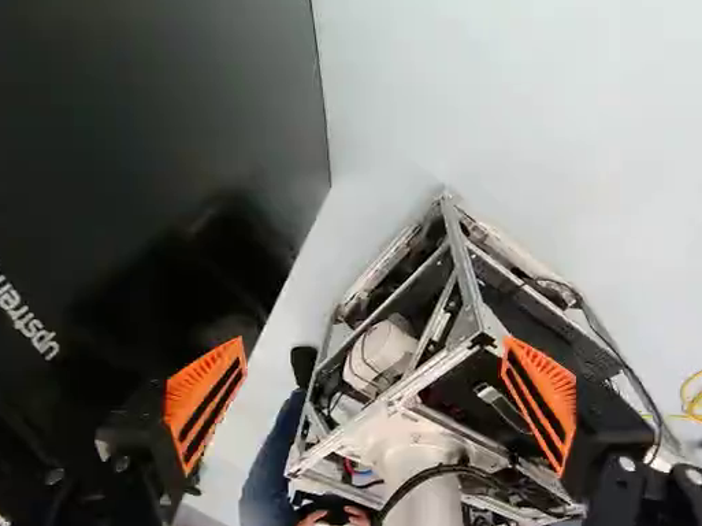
Operator: How far away does the surface at (420, 408) sit from the point where this was shot? (in mm) Say it as you would aloud.
Robot: Four hundred ninety-four millimetres.
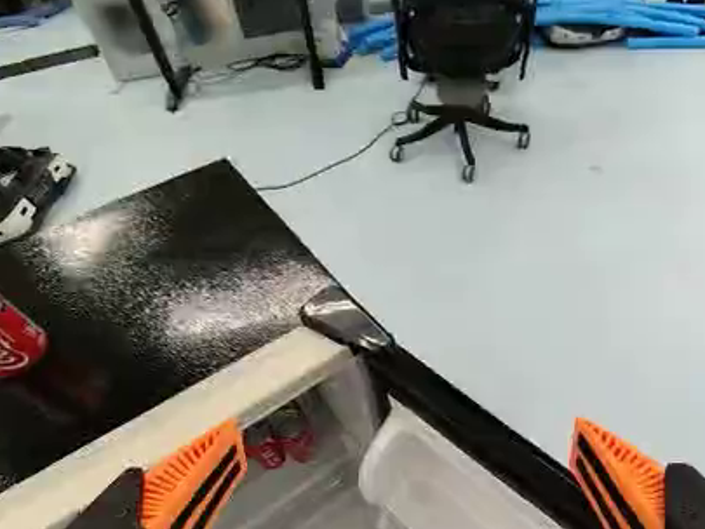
Operator: How far away does the surface at (131, 155) sit from the point where this was shot? (in mm) Say it as you would aloud.
Robot: Two thousand four hundred fifty-three millimetres.
